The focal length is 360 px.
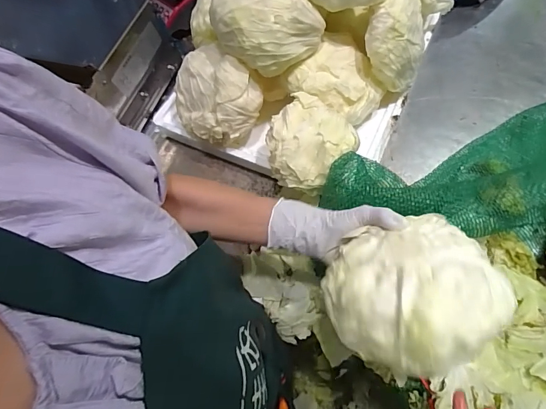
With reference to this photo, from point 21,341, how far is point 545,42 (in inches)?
36.47

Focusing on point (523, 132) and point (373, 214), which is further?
point (523, 132)

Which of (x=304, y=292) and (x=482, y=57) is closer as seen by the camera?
(x=304, y=292)

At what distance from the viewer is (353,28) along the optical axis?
25.18 inches

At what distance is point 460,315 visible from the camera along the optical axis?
0.895 ft

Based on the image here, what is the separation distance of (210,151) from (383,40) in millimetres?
354

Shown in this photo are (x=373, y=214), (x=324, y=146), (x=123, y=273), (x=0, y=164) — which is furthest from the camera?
(x=324, y=146)

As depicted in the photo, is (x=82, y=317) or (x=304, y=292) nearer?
(x=82, y=317)

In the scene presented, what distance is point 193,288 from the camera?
29.1 centimetres

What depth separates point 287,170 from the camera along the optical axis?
542 mm

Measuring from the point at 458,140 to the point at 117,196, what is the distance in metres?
0.574

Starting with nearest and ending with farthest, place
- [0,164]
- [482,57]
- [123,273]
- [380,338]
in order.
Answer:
[0,164] → [123,273] → [380,338] → [482,57]

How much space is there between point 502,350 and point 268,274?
13.29 inches

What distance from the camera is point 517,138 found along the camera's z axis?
22.30 inches

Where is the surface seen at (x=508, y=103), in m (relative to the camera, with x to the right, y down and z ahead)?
(0.449, -0.192, 0.627)

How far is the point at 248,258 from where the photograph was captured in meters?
0.587

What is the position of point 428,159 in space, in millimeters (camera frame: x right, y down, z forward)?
(278, -81, 615)

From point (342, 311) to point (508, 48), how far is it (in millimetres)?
691

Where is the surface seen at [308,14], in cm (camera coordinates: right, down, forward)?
(5.3, -27.7, 50.1)

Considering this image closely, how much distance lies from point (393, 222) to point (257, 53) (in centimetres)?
32.5

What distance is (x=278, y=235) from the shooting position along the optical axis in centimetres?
43.4

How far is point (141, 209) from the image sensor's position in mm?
292

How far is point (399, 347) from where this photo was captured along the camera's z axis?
11.57 inches
